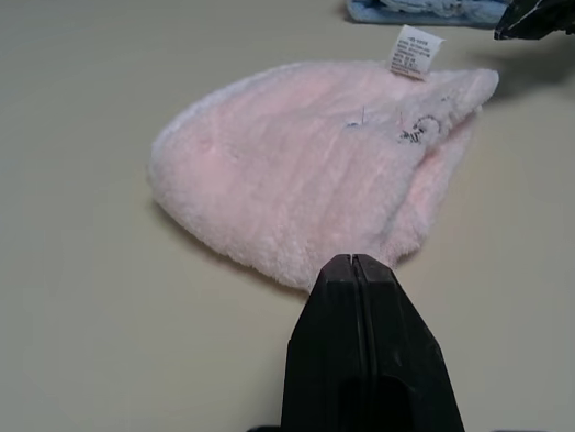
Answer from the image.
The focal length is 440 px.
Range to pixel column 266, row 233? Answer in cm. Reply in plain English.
From the lens, pixel column 266, row 233 is about 18.6 cm away.
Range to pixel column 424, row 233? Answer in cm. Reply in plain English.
From the lens, pixel column 424, row 233 is about 18.2 cm away.
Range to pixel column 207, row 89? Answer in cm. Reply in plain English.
From the lens, pixel column 207, row 89 is about 35.7 cm away.
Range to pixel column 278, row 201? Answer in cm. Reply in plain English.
From the lens, pixel column 278, row 201 is about 18.6 cm away.
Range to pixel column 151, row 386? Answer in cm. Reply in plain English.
From the lens, pixel column 151, row 386 is about 15.0 cm away.
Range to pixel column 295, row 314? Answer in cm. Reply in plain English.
From the lens, pixel column 295, row 314 is about 17.0 cm away.
